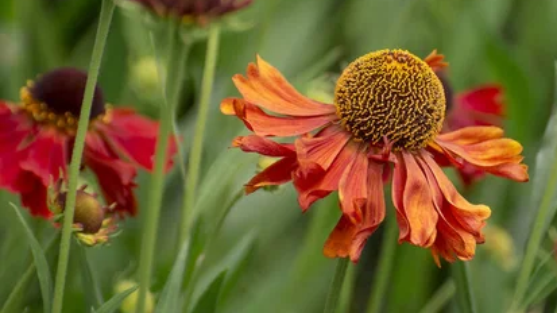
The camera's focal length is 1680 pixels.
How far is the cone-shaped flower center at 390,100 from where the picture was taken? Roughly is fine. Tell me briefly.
31 cm.
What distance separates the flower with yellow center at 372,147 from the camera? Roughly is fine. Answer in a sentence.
I'd say 32 cm.
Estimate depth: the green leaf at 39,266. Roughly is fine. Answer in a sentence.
I'd say 29 cm.
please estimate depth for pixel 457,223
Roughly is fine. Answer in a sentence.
It's about 31 cm away.
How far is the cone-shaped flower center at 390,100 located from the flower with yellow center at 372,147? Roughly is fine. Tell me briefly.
About 1 cm apart.
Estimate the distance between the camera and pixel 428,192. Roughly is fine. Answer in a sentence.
Pixel 428,192 sits about 31 cm away.
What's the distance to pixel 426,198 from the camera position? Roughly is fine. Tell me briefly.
30 cm or so.
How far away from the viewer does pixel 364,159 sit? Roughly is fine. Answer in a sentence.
It's 31 cm away.
